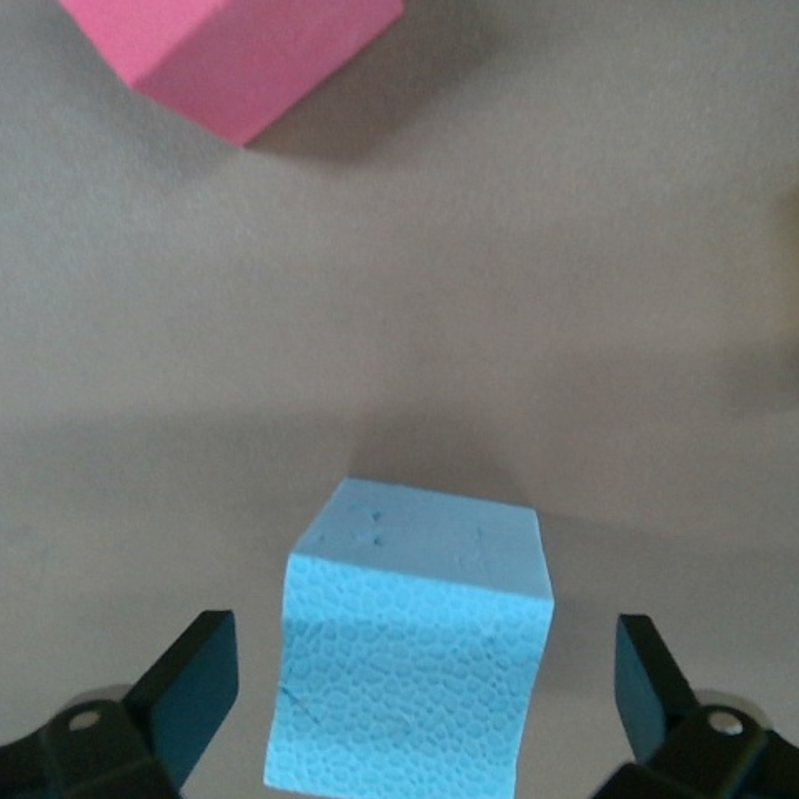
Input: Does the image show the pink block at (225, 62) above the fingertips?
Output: Yes.
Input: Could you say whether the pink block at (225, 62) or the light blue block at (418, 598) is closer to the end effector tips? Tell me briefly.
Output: I'd say the light blue block.
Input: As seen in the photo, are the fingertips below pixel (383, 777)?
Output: No.
